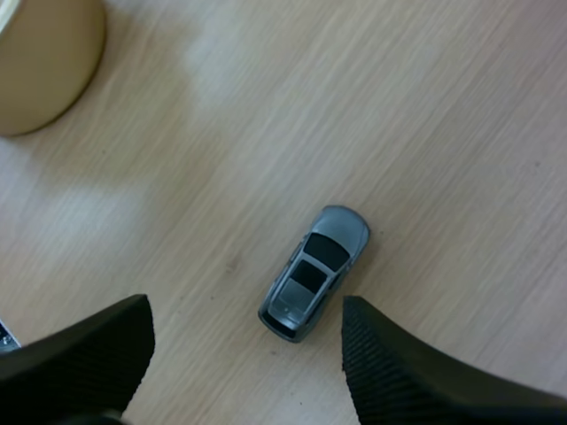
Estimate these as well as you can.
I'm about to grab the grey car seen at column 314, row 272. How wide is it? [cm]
2.5
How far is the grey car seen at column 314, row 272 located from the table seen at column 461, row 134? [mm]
100
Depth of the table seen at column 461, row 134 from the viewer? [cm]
16.8
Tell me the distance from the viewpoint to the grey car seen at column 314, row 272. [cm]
15.1
